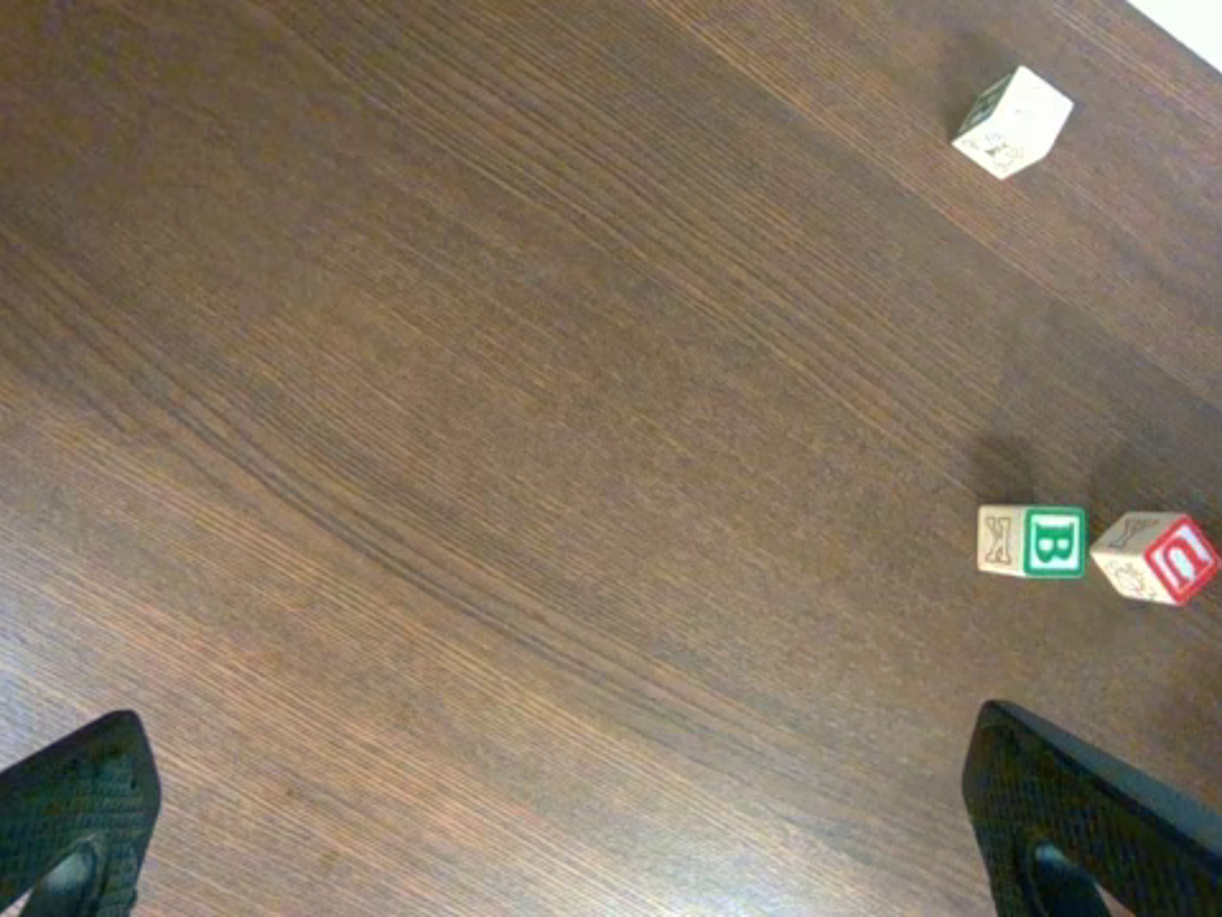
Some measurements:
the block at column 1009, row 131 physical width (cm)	3.8
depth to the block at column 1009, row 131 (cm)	35.8
